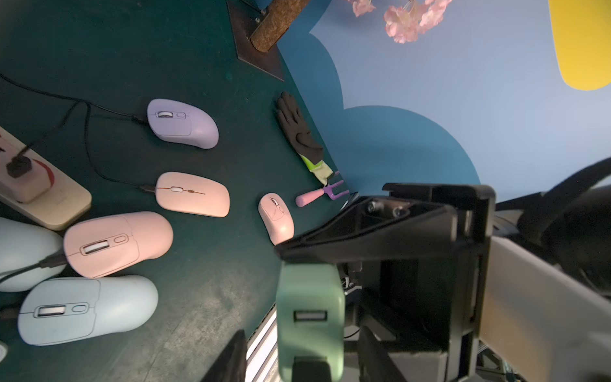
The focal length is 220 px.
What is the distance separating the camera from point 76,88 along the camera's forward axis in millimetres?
277

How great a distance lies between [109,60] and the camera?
313 mm

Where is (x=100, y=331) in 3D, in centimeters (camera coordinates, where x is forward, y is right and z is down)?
(21.1, -21.2, 13.5)

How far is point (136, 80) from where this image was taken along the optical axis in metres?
0.33

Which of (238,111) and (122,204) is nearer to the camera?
(122,204)

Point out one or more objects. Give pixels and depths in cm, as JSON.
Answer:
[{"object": "lilac mouse", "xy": [184, 124], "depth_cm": 33.5}, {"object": "mint-green charger block", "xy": [310, 299], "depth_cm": 8.2}, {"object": "flat pink mouse", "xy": [194, 195], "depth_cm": 32.4}, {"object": "small pink-handled garden fork", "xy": [317, 193], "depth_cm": 55.8}]

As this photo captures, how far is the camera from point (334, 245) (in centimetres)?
10.4

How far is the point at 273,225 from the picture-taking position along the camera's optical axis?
417mm

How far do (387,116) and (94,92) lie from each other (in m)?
0.61

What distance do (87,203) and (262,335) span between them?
0.31 meters

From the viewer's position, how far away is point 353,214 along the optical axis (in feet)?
0.43

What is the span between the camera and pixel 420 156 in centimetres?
62.8

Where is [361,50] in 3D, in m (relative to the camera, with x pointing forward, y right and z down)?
(0.590, 0.144, -0.337)

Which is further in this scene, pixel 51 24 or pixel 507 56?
pixel 507 56

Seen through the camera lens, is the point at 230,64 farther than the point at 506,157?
No

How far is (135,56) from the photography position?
1.114 feet

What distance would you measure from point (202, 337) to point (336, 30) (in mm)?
694

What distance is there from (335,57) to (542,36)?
415mm
